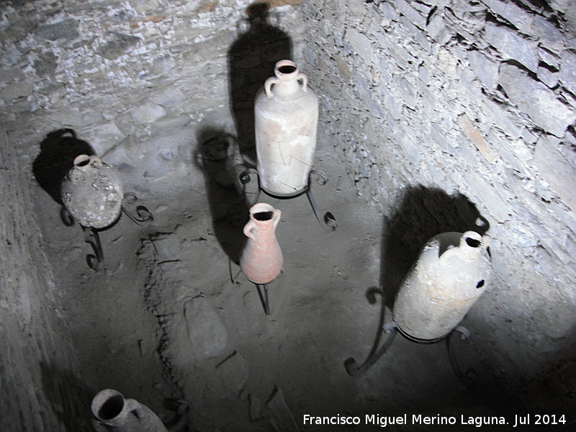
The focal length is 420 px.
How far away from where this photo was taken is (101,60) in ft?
10.1

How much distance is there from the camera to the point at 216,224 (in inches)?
135

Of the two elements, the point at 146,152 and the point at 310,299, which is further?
the point at 146,152

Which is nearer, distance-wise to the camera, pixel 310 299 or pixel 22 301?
pixel 22 301

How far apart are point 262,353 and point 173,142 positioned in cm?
203

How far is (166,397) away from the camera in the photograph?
8.40ft

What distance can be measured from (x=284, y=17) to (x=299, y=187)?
150cm

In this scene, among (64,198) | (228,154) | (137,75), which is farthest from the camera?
(228,154)

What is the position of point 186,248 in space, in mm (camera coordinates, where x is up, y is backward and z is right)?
(-247, -3199, -779)

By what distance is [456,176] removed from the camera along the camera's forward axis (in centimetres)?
238

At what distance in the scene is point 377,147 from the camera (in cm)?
315

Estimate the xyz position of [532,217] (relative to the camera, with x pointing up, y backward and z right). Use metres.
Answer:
(-0.01, -1.95, 1.15)

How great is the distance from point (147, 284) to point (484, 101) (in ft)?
7.98

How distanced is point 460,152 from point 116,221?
7.65ft

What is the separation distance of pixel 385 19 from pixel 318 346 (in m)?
2.13

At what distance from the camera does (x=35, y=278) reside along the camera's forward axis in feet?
8.61

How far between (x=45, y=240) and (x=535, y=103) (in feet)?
10.9

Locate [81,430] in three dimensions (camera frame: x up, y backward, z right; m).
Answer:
(-1.04, -2.03, -1.01)

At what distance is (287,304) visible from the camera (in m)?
3.00

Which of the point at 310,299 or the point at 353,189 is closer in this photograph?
the point at 310,299

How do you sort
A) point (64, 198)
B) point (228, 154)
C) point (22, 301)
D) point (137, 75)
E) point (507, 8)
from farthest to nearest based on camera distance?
point (228, 154)
point (137, 75)
point (64, 198)
point (22, 301)
point (507, 8)

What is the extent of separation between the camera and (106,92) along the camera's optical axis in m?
3.24

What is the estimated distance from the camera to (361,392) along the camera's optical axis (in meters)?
2.65
